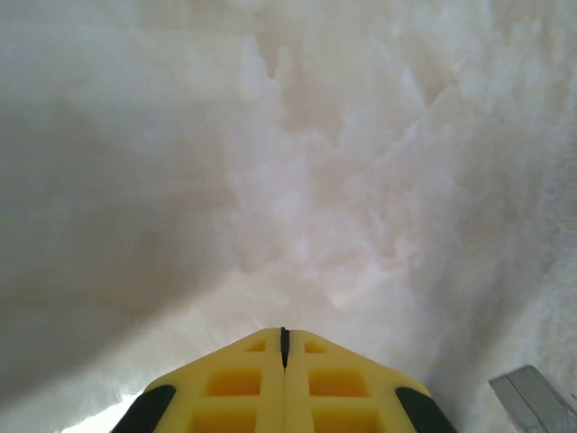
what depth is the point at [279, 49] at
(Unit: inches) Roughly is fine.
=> 5 inches
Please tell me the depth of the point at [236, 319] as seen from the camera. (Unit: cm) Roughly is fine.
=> 12 centimeters
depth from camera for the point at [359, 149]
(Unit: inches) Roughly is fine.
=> 6 inches
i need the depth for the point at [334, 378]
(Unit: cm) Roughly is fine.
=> 7 centimeters
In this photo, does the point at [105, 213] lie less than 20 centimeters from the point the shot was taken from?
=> Yes
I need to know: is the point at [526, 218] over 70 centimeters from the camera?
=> No
